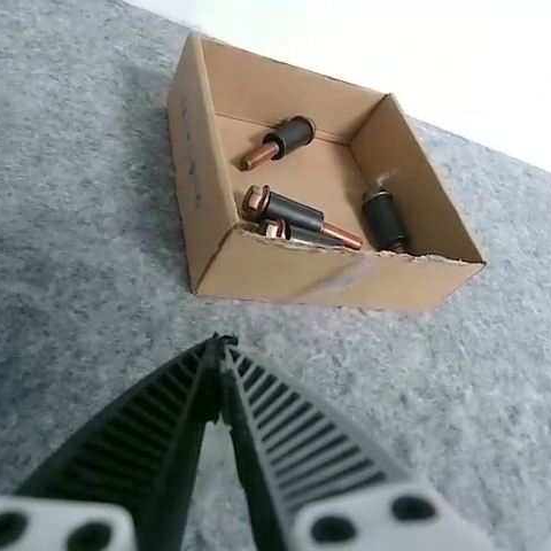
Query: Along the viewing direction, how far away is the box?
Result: approx. 23.1 centimeters
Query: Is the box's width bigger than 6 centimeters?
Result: yes
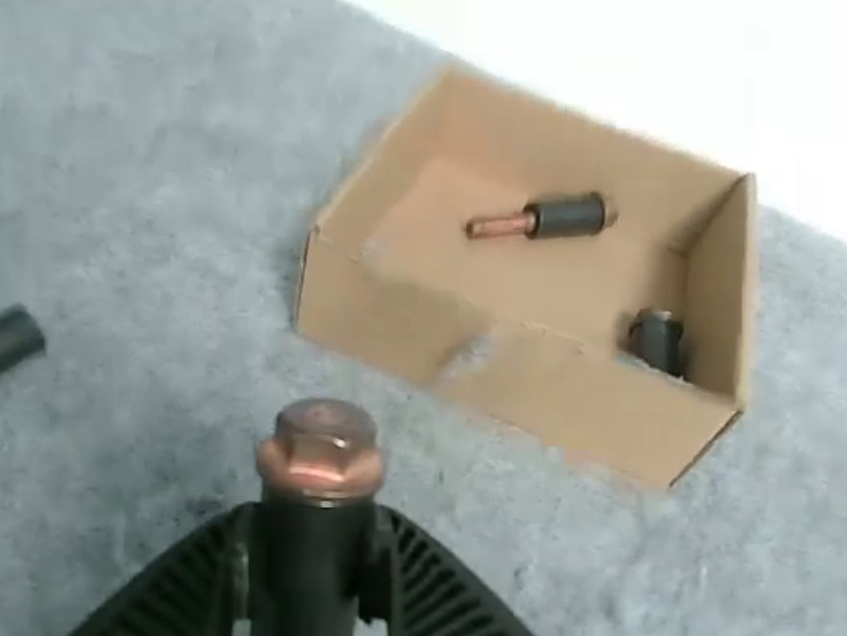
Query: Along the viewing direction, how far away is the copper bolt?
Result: approx. 10.8 centimeters
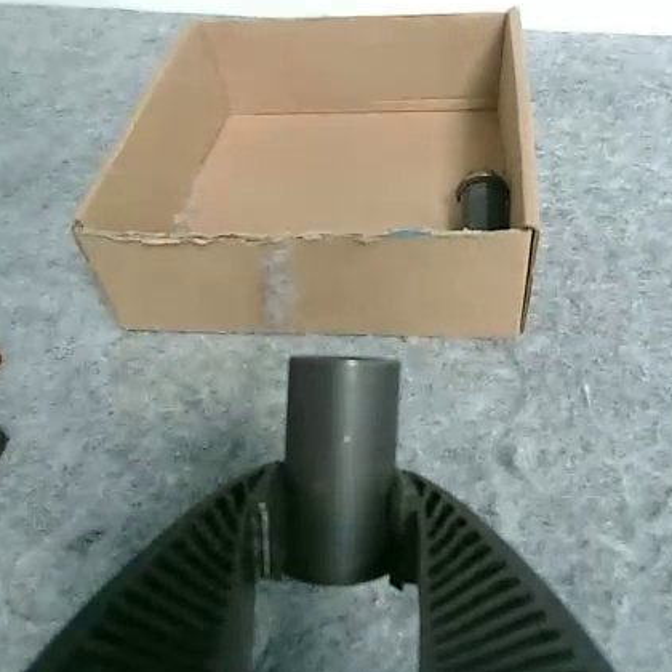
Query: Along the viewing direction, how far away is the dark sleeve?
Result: approx. 10.6 centimeters
